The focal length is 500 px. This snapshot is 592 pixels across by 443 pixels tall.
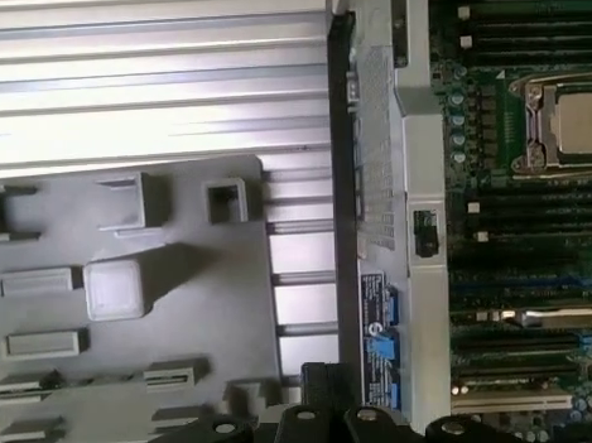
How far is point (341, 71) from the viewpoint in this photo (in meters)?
0.359

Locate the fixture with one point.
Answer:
[125,298]

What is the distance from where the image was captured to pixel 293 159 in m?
0.379

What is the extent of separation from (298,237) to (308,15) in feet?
0.555

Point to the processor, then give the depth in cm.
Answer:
[583, 121], 35.5 cm

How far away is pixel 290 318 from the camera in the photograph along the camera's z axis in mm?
380

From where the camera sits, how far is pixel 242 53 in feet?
1.240

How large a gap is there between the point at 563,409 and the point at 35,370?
1.282ft

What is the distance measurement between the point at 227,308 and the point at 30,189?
17.0cm

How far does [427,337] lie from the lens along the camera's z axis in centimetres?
21.0

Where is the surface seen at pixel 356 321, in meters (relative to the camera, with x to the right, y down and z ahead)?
(0.044, 0.073, 0.365)

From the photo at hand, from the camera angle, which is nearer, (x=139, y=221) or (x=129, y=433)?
(x=139, y=221)

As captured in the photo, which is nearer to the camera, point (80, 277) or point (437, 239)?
point (437, 239)

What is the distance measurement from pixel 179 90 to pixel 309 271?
170mm

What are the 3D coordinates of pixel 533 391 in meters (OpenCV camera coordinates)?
(0.170, 0.122, 0.355)

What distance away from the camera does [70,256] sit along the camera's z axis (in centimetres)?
36.8

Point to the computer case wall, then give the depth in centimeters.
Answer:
(390, 171), 24.0 centimeters

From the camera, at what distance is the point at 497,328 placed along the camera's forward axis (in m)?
0.361

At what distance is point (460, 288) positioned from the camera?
35.4cm

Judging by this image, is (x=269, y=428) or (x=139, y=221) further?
(x=139, y=221)
